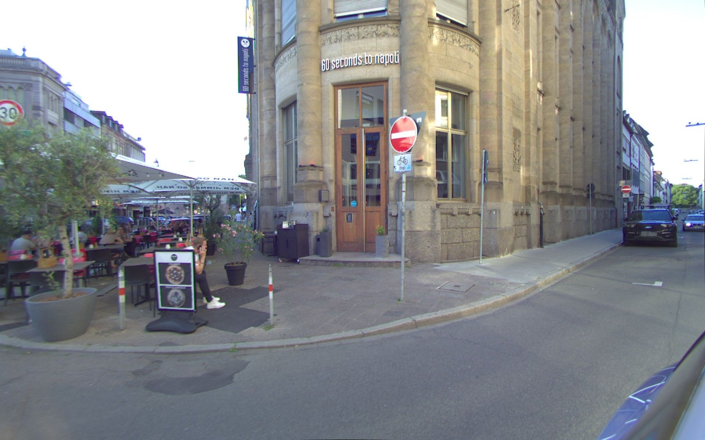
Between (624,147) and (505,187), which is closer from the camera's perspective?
(505,187)

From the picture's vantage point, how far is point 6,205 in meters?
4.80

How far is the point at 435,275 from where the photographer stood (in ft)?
27.8

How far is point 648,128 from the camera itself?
2475 inches

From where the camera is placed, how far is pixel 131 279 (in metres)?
6.06

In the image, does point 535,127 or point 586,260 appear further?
point 535,127

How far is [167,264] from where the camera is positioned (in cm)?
527

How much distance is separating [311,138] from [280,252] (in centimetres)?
350

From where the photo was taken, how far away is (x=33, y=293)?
5.61 m

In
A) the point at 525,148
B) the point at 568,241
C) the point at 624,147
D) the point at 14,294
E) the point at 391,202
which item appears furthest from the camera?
the point at 624,147

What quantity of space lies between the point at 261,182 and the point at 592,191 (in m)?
20.5

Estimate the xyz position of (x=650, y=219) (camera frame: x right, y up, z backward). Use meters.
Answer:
(14.08, -0.14, -16.97)

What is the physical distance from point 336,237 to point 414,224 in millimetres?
2551

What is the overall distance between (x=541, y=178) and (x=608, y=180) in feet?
56.5

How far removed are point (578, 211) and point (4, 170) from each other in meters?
25.8

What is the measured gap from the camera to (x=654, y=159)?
77.1m

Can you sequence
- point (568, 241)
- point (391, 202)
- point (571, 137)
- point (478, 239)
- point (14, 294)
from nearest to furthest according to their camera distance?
point (14, 294), point (391, 202), point (478, 239), point (568, 241), point (571, 137)

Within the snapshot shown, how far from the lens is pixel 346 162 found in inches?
526

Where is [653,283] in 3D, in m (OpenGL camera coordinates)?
(6.45, -1.39, -7.69)

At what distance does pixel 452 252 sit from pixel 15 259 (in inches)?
425

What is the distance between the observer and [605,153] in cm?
3019

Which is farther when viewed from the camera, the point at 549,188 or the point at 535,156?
the point at 549,188

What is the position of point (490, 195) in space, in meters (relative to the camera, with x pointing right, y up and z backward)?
(4.74, 0.64, -12.08)
